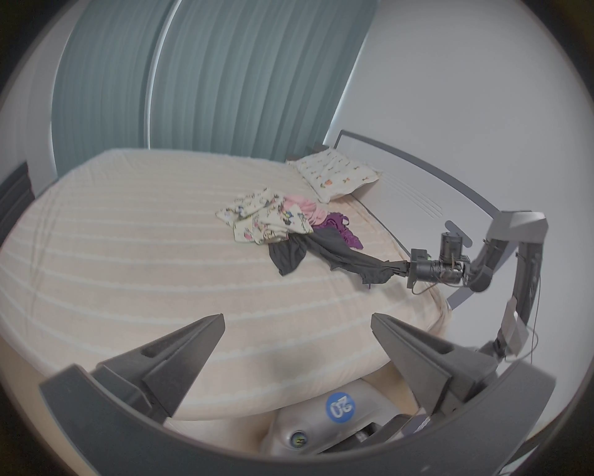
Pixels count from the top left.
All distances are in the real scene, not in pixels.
Please determine how far apart pixel x=358, y=122 and pixel x=304, y=172 are.
Answer:
648 mm.
Which is the more faraway one, pixel x=240, y=198 or pixel x=249, y=225?
Answer:
Pixel x=240, y=198.
Which sits in front relative to the camera, pixel x=358, y=122 or pixel x=433, y=198?
Answer:
Pixel x=433, y=198.
distance camera pixel x=388, y=273
Answer:
399 mm.
Need depth of pixel x=304, y=172 from the camera.
Answer:
1168 mm.
Are the camera and pixel x=435, y=153 less than 200 mm apart? (Y/N)
Answer:
N.
